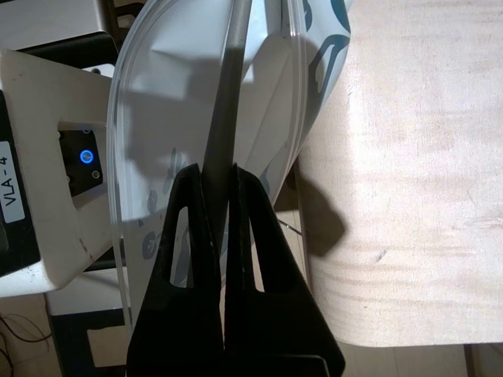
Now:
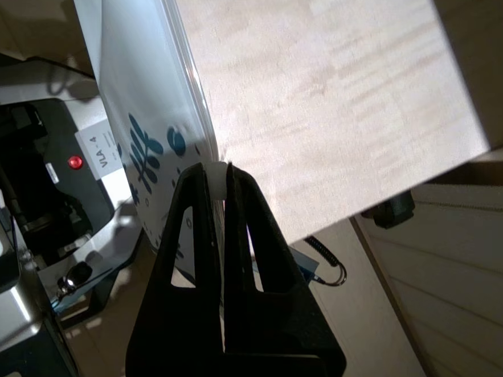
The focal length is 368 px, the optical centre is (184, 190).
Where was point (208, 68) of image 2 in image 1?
[397, 176]
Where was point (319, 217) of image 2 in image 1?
[452, 334]
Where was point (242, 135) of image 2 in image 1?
[406, 243]
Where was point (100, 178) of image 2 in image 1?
hidden
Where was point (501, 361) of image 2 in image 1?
out of view
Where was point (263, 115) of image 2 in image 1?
[434, 232]
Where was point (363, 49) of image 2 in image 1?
out of view
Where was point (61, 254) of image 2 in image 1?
hidden
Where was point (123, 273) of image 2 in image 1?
hidden
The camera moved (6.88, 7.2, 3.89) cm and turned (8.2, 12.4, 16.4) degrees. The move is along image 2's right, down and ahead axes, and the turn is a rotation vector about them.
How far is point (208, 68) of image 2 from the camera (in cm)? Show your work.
Same point in image 1: (397, 176)
Lens distortion: small
Without the rotation = (397, 176) rotated by (-8.2, -12.4, -16.4) degrees = (297, 184)
Parallax in y = 184 - 68 = 116 px
Pixels from centre = 184 - 190 = -6 px
Depth = (focal length * move down - pixels from centre * move ahead) / parallax = (368 * 7.2 - (-6) * 3.89) / 116 = (2649.6 - (-23.34)) / 116 = 2672.94 / 116 = 23.0 cm
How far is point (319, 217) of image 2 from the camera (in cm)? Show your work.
Same point in image 1: (452, 334)
Lens distortion: small
Without the rotation = (452, 334) rotated by (-8.2, -12.4, -16.4) degrees = (388, 308)
Parallax in y = 308 - 217 = 91 px
Pixels from centre = 308 - 190 = 118 px
Depth = (focal length * move down - pixels from centre * move ahead) / parallax = (368 * 7.2 - 118 * 3.89) / 91 = (2649.6 - 459.02) / 91 = 2190.58 / 91 = 24.1 cm
